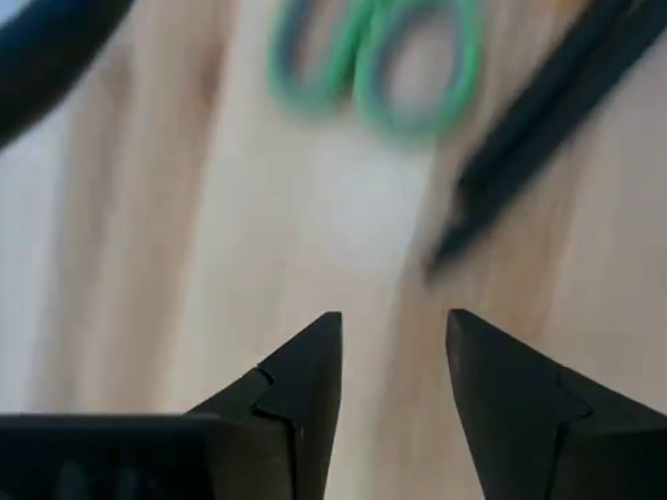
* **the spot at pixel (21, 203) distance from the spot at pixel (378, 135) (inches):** 7
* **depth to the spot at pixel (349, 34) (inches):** 6
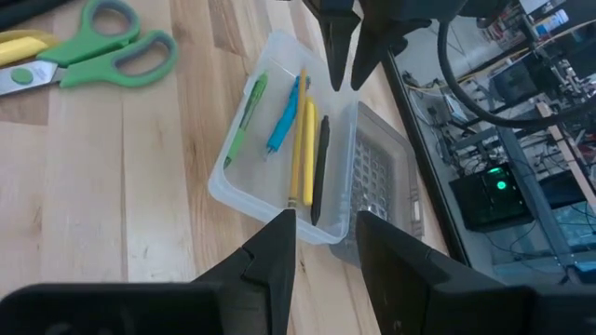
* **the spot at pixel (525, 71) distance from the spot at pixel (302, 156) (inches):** 129
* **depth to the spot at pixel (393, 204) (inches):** 16
